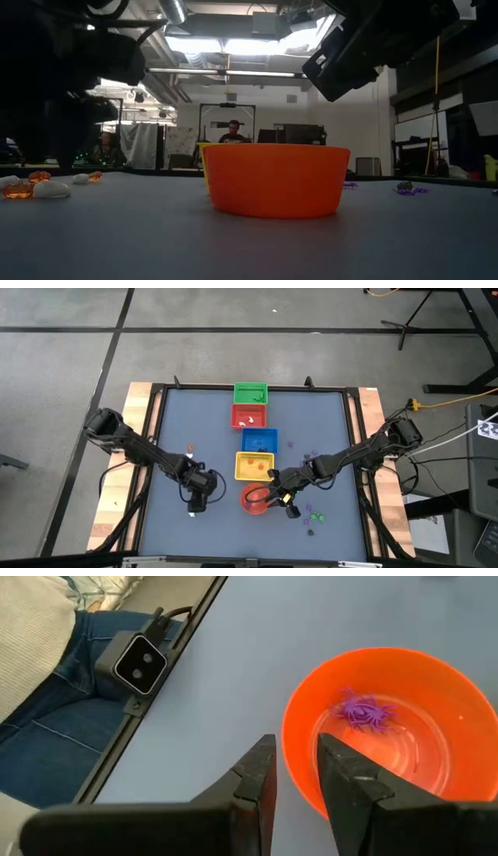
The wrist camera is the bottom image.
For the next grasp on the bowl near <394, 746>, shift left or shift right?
My answer: right.

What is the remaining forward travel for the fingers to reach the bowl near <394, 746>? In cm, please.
Estimated 7.1 centimeters.

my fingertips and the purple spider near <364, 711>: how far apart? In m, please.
0.111 meters from the fingertips.

